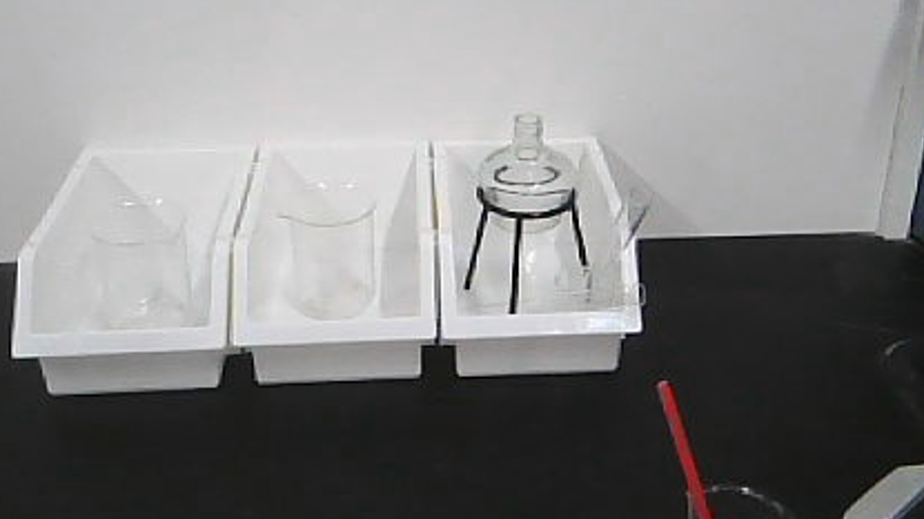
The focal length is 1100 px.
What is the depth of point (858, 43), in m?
1.012
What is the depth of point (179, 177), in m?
0.994
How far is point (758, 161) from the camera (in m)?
1.047
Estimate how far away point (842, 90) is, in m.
1.030
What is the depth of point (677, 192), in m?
1.056
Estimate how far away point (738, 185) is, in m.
1.055
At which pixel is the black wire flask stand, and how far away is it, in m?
(515, 246), 1.037 m
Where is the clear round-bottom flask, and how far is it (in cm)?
(524, 188), 90.2 cm
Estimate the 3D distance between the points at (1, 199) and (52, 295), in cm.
21.7
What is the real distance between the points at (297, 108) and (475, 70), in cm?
16.5
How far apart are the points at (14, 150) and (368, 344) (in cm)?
40.6
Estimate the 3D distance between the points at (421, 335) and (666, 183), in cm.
33.2
